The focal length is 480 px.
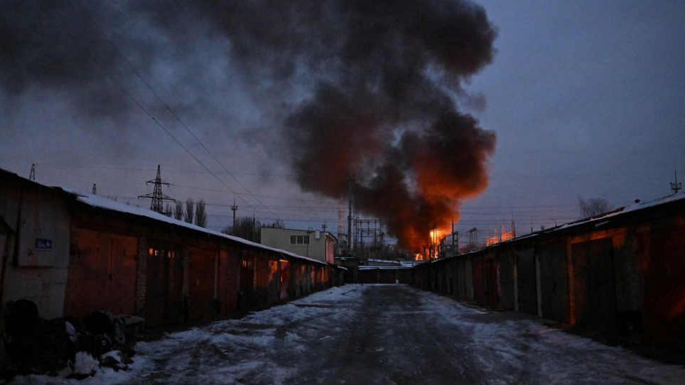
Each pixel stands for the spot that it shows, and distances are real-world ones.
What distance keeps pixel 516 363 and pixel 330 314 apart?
10729 mm

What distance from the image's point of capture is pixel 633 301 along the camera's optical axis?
10.3 metres

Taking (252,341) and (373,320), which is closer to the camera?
(252,341)

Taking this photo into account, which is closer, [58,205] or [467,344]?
[58,205]

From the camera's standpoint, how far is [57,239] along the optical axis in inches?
335

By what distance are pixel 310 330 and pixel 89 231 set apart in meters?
6.26

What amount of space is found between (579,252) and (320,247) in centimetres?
5567

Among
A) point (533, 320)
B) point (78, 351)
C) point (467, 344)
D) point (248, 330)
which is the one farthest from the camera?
point (533, 320)

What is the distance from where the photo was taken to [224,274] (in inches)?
688

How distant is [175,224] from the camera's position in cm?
1265

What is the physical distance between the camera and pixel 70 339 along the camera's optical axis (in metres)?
6.97

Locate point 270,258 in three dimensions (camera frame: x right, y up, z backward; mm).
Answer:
(-3768, -3440, -24812)

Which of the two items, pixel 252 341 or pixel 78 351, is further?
pixel 252 341

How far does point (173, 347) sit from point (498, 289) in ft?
54.0

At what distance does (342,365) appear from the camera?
27.4 feet

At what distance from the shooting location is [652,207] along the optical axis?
31.4 ft

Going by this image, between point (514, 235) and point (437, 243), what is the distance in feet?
42.5

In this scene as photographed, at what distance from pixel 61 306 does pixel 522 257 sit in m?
15.7

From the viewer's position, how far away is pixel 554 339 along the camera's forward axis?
36.1 ft

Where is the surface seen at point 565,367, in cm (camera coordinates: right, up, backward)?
(371, -292, -794)

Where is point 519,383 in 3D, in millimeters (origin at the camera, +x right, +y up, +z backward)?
(2554, -2761, -6890)

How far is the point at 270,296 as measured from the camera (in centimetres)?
2433

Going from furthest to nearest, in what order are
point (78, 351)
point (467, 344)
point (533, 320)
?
point (533, 320) → point (467, 344) → point (78, 351)
